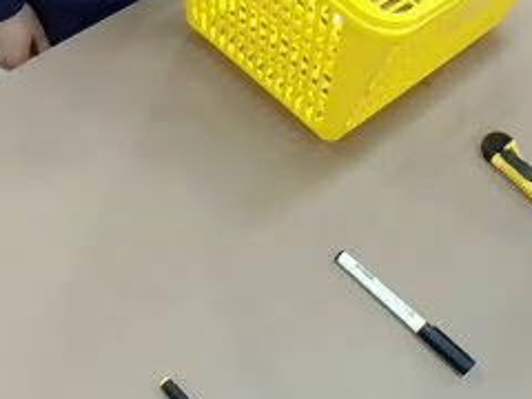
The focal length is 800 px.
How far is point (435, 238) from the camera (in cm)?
65.4
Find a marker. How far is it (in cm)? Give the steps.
Position in the image: (433, 338)
Edge pixels: (340, 253), (468, 368)
Size in the image = sqrt((468 - 340)^2 + (368 - 253)^2) = 172 px
True size: about 13.6 cm
Distance from the camera = focal length * true size / size in the image = 800 * 13.6 / 172 = 63.3 cm
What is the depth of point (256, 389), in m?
0.576
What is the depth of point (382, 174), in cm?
67.7
